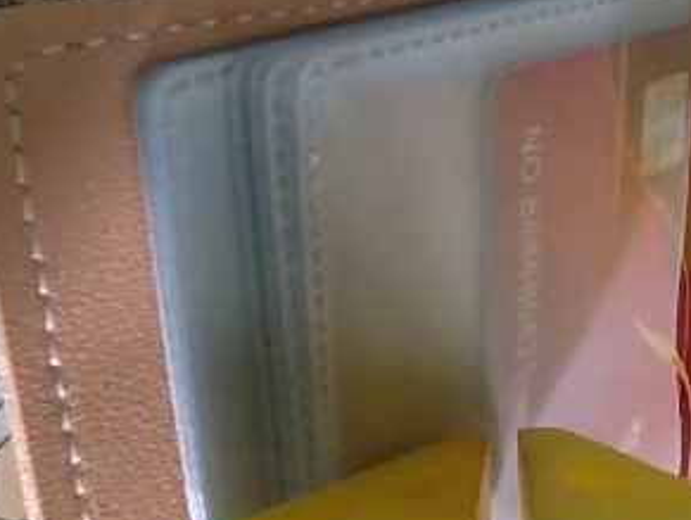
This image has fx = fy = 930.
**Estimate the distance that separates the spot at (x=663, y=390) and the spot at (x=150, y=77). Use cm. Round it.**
7 cm

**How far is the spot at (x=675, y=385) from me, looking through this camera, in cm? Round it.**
11 cm

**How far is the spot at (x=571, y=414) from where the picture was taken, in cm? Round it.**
10 cm

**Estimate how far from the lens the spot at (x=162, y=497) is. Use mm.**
87 mm

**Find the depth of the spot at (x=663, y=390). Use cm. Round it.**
11 cm

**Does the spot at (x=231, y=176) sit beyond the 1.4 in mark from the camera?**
yes

